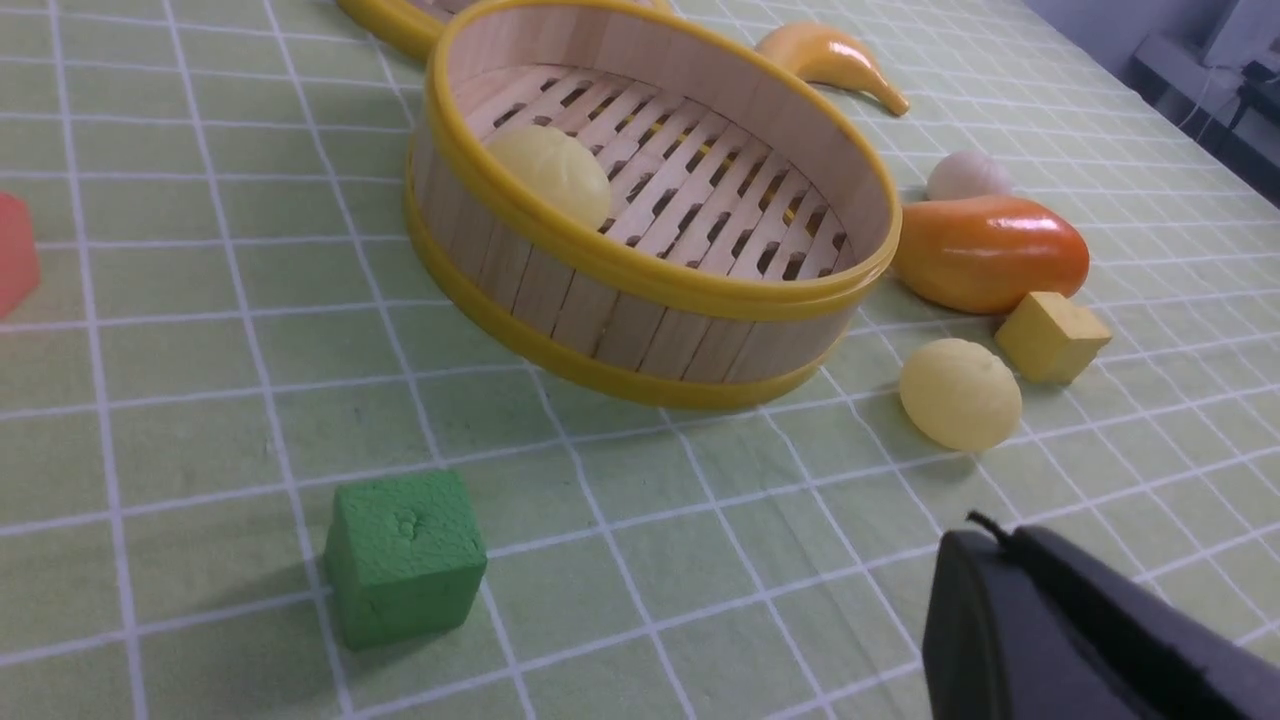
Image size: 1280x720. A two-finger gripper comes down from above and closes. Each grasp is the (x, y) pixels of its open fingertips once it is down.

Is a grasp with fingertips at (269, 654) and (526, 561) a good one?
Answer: Yes

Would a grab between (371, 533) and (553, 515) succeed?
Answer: No

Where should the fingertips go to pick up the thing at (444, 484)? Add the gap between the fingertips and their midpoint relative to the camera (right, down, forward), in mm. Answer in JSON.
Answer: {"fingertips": [[291, 592], [492, 556]], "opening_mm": 59, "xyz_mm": [-73, 60, 268]}

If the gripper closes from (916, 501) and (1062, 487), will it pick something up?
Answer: No

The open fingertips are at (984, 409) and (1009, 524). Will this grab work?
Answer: No

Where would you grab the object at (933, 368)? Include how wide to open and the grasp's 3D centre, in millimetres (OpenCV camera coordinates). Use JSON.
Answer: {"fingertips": [[882, 371], [985, 471]], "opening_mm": 62, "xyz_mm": [129, 22, 404]}

